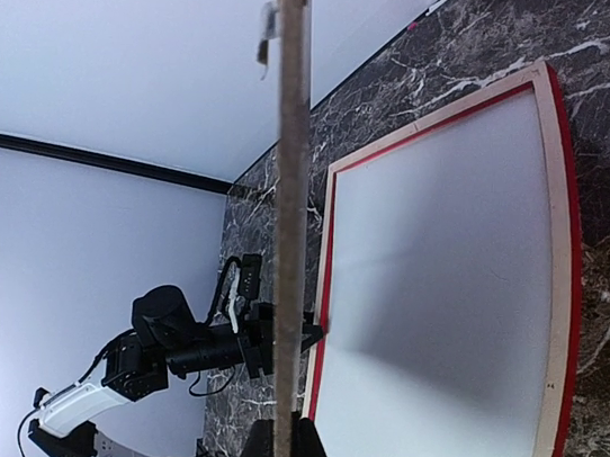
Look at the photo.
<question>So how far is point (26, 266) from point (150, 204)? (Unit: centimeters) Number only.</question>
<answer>38.4</answer>
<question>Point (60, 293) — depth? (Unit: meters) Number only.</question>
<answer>0.835</answer>
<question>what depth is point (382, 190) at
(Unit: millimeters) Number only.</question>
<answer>455</answer>
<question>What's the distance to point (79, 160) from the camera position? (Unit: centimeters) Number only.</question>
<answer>91.6</answer>
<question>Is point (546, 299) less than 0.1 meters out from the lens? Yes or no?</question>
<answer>no</answer>
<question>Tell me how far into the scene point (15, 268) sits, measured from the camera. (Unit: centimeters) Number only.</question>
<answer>78.7</answer>
